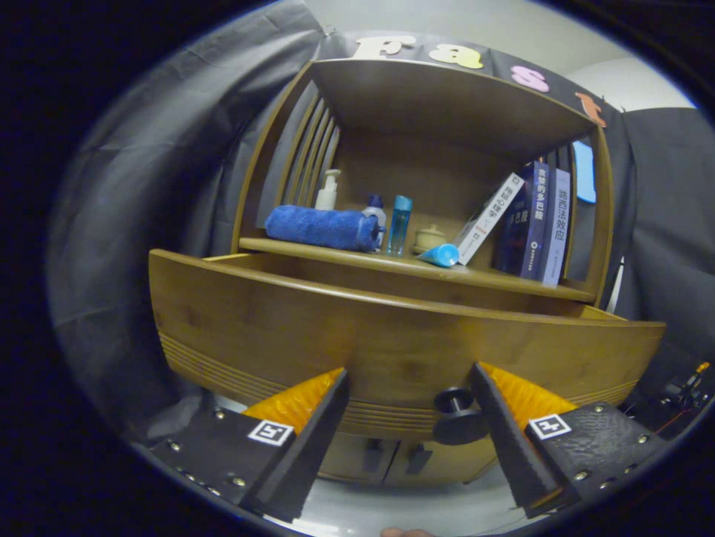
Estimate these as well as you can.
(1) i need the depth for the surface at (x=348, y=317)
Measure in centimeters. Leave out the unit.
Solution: 13.6
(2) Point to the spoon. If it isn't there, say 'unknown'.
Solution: unknown
